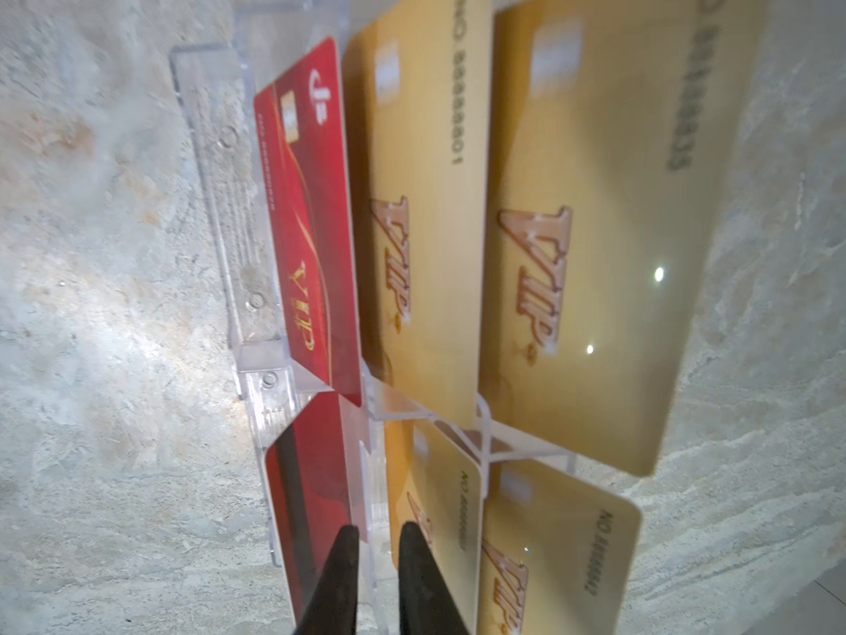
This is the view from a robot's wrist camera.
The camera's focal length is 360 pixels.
> Compute the left/right, up/down and forward/back components of the move to the red VIP card near x=300, y=115, in the hand frame. [cm] Use signs: + is right and up and forward.
-1.7, 9.5, 4.7
